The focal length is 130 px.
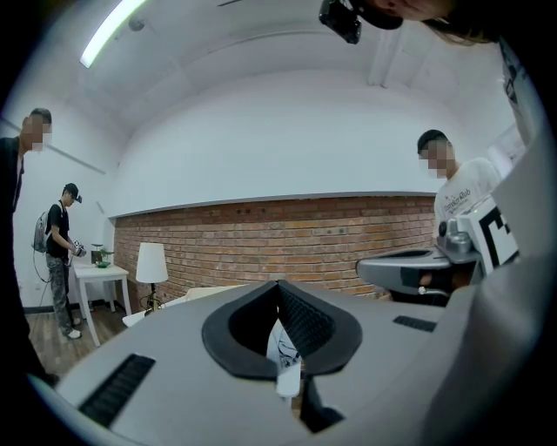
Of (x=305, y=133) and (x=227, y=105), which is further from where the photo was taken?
(x=227, y=105)

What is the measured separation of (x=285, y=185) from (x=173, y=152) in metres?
1.215

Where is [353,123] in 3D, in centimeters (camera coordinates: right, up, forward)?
(58.1, 73.2, 77.4)

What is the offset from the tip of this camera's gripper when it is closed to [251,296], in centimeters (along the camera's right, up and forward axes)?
(-2.4, 0.6, -3.6)

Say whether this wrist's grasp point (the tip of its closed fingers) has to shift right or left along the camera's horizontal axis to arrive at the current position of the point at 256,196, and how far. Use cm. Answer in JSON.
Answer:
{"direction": "left", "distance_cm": 13.7}

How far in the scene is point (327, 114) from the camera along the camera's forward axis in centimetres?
81.6

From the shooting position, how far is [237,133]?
92.1 cm

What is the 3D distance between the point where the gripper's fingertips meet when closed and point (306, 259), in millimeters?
776

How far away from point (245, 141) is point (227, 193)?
1.414ft

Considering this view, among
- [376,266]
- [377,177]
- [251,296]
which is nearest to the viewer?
[251,296]

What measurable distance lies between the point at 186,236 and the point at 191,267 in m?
0.271

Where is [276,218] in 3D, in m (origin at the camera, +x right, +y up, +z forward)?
(-0.004, 0.012, 0.917)

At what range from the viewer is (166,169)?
1.002m

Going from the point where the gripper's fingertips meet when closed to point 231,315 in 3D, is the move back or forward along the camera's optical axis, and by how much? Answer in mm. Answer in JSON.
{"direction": "back", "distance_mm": 56}

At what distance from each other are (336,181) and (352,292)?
735 mm

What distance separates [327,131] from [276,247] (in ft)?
2.978

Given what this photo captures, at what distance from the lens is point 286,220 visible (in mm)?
902

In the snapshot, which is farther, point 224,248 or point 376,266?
point 224,248

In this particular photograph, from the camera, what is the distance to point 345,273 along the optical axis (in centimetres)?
77.6

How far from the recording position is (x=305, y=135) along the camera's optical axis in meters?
0.821

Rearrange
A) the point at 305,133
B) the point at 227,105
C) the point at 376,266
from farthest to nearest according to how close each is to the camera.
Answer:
the point at 227,105 > the point at 305,133 > the point at 376,266

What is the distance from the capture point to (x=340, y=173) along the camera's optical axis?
0.752 meters

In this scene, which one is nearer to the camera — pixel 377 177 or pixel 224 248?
pixel 377 177

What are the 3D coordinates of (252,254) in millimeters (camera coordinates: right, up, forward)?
(-168, -244, 892)

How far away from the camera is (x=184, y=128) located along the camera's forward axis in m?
1.070

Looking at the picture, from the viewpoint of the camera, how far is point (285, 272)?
838mm

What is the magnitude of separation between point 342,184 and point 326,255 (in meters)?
0.469
